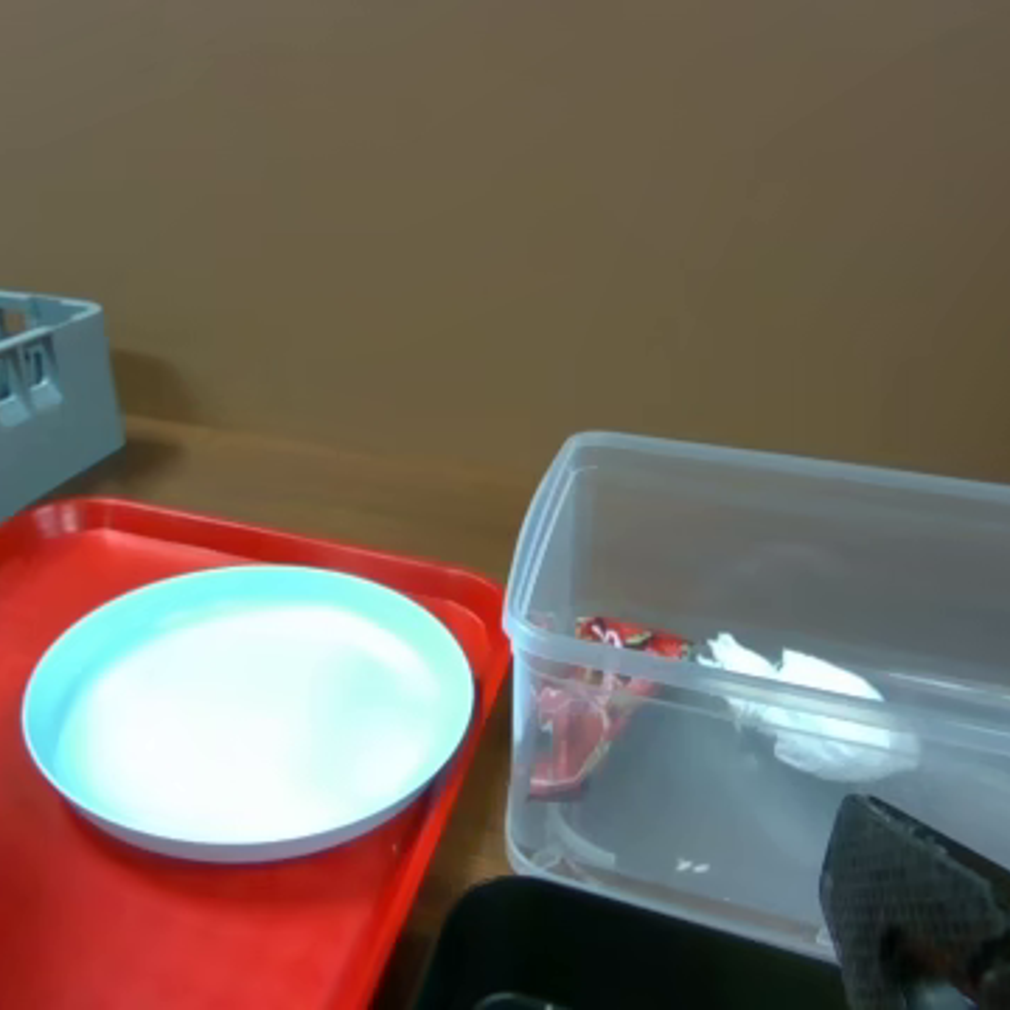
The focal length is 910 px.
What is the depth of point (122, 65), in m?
0.61
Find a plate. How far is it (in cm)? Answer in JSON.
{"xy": [248, 702], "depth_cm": 39.6}
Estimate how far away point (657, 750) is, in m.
0.28
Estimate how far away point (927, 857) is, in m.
0.08
